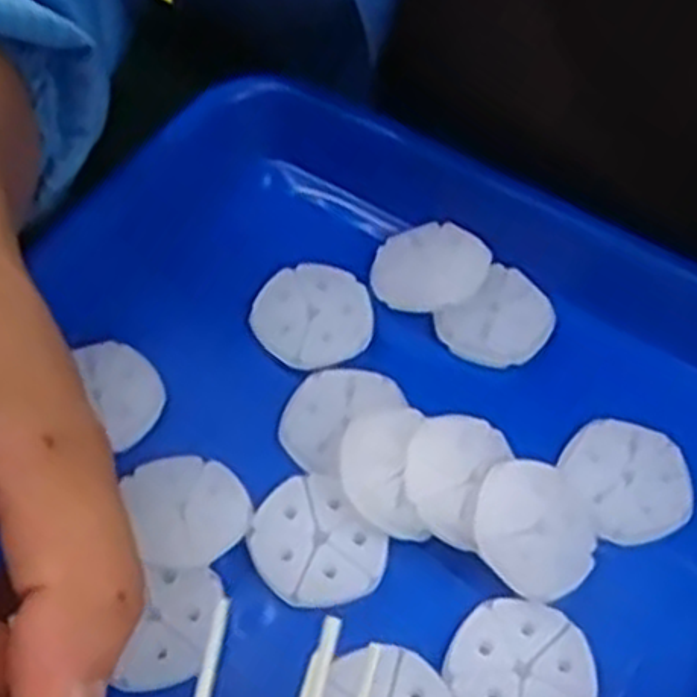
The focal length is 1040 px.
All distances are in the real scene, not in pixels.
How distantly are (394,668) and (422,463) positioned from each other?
0.185ft

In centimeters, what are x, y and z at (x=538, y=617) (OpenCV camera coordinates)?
(5.1, 7.2, 27.9)

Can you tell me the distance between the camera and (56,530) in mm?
189

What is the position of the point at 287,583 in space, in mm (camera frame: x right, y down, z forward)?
(-17, 64, 281)

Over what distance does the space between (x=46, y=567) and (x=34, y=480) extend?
0.056 feet

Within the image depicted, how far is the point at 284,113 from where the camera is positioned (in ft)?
1.217

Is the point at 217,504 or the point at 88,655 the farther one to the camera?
the point at 217,504

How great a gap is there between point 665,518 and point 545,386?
5.6 cm

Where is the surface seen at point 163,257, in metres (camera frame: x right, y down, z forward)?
(-0.063, -0.031, 0.355)

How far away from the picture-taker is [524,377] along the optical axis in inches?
13.08

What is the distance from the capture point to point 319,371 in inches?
12.74

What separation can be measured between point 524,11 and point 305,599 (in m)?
0.203

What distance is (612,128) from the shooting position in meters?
0.353

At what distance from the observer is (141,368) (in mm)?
319

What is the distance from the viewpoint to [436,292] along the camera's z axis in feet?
1.102

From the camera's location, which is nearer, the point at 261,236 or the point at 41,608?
the point at 41,608

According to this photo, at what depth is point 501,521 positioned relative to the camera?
0.284 meters

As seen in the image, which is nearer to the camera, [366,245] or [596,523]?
[596,523]

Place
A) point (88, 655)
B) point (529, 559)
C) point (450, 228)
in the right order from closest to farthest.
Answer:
point (88, 655), point (529, 559), point (450, 228)

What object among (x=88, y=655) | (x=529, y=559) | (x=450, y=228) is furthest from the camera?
(x=450, y=228)

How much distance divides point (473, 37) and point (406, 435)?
0.144m

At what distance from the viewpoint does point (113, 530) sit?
192mm
